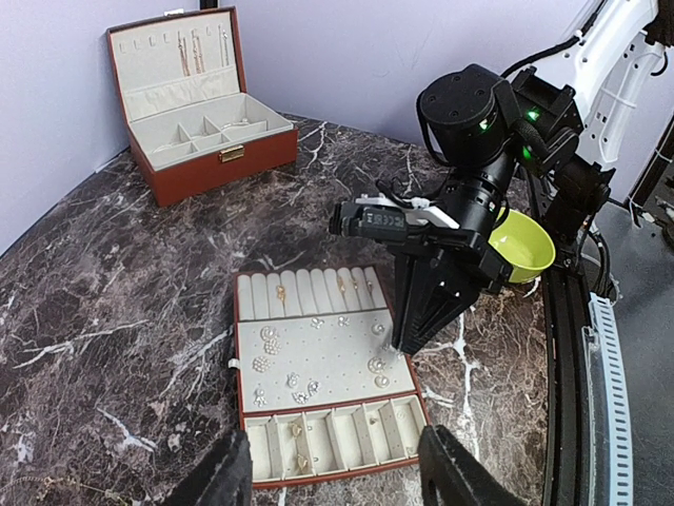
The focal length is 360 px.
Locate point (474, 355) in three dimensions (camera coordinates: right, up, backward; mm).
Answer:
(153, -106, -347)

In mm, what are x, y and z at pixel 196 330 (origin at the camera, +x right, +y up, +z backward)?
(-131, -76, -339)

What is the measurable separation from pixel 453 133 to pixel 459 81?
0.04 metres

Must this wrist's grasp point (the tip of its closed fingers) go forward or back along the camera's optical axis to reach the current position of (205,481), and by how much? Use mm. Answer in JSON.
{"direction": "back", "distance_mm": 27}

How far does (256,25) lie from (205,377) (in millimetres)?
706

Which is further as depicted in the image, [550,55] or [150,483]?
[550,55]

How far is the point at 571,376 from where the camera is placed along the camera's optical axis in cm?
33.0

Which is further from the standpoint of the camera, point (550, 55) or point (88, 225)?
point (88, 225)

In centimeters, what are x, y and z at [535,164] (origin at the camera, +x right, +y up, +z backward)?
(17.9, 7.7, -27.1)

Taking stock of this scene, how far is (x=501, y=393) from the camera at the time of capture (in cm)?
31.7

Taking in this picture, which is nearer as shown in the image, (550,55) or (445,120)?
(445,120)

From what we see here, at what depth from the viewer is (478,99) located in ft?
0.74

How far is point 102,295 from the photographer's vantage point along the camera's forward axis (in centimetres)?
35.0

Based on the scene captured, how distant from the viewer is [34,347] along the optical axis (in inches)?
11.44

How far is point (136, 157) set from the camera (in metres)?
0.51

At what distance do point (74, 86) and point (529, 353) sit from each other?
730mm

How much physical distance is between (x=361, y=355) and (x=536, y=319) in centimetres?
23.5

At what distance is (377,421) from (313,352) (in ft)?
0.27

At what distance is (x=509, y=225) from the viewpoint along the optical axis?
1.491 feet

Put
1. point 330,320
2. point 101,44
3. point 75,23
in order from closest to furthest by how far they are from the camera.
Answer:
point 330,320 → point 75,23 → point 101,44

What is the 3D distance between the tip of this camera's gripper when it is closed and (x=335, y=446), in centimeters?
20.3

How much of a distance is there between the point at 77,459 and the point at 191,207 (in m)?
0.34

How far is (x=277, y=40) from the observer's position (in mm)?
677

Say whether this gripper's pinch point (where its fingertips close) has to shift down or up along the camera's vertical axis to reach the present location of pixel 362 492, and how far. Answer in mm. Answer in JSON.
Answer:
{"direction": "down", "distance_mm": 137}

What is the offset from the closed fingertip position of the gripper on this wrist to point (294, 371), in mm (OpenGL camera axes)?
(-31, -46, -205)

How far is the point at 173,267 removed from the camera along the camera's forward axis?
0.39m

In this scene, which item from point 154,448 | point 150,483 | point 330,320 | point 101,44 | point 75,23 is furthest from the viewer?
point 101,44
